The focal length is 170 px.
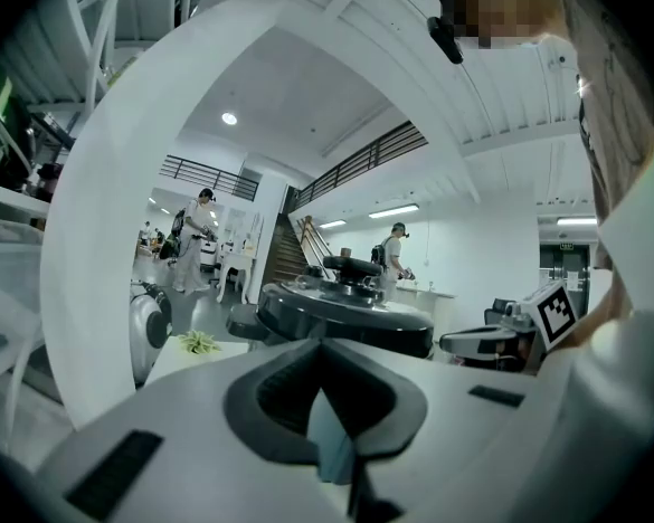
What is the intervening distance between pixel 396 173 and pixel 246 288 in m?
3.076

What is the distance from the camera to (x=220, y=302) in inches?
86.04

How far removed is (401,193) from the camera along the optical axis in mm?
3146

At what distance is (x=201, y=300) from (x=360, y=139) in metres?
5.704

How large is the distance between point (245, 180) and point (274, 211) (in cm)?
474.4

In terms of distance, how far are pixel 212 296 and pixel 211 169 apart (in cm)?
515.5

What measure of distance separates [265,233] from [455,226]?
3.323 metres

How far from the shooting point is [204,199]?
2.176m

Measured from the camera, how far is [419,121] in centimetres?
126.0

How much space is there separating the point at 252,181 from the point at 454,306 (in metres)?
7.288

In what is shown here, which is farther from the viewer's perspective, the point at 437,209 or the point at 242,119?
the point at 242,119

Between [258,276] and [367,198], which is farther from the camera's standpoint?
[367,198]

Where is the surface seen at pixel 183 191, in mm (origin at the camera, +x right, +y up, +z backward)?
(-4843, 2376, -4334)

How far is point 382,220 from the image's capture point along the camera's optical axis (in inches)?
164.24

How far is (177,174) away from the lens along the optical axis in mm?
4082

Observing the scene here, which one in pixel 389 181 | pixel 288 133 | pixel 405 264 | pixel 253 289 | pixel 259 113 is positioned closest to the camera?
pixel 253 289

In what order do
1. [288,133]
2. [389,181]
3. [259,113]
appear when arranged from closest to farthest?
[389,181]
[259,113]
[288,133]

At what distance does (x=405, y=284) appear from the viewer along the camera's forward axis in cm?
326.7

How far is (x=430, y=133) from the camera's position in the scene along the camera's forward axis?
1372 mm

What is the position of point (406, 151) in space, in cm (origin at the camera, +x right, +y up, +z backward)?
(134.8, 183.4, -237.1)

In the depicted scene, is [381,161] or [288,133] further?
[288,133]

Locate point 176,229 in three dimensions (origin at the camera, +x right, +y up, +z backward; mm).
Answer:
(-2390, 500, -2067)

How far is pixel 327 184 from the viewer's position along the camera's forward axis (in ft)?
15.282
